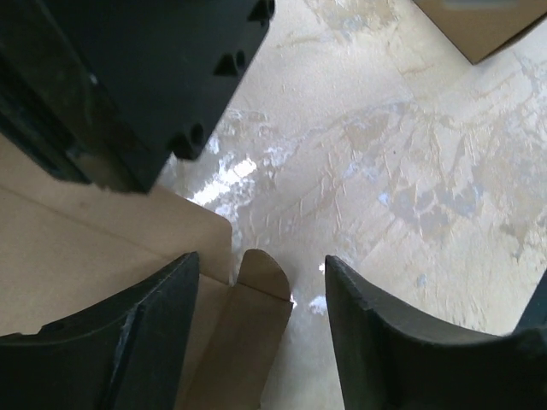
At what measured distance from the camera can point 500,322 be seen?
0.21 meters

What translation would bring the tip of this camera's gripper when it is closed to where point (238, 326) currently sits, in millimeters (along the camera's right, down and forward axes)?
(-11, 30, 5)

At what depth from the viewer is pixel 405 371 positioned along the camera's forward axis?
60mm

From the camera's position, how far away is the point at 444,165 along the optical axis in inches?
9.03

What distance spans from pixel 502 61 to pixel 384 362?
0.32 m

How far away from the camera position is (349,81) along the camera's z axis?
217 mm

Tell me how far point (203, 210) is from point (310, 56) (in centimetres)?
12.3

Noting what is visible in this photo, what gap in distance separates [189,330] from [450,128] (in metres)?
0.22

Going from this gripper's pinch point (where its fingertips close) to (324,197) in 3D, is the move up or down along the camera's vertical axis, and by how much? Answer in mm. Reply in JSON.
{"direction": "up", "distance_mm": 30}

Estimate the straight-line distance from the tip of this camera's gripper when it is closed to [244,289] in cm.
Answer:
2.0

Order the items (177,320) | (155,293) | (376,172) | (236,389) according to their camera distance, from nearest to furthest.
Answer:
1. (155,293)
2. (177,320)
3. (236,389)
4. (376,172)

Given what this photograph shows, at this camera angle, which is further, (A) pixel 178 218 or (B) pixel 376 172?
(B) pixel 376 172

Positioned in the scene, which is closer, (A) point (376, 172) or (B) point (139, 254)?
(B) point (139, 254)

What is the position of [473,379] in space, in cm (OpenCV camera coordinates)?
(2.7, 2.4, 4.6)

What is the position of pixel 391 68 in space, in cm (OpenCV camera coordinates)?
(8.0, -9.9, 23.5)

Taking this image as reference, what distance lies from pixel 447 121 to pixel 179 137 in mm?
241

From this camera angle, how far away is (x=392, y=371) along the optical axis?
0.219ft

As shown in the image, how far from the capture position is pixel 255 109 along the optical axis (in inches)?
7.35

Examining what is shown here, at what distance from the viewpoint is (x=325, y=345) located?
0.17 m

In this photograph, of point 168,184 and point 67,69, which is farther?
point 168,184

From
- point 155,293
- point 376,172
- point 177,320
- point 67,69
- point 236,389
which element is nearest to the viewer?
point 67,69

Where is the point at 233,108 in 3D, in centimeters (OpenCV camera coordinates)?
(-2.5, -5.4, 18.2)

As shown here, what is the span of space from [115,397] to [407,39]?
0.28 meters

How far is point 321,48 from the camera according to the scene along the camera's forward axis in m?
0.22

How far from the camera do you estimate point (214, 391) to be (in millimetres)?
142

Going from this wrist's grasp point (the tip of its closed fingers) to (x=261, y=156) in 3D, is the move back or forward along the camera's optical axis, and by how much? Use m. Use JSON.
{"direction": "forward", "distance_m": 0.032}
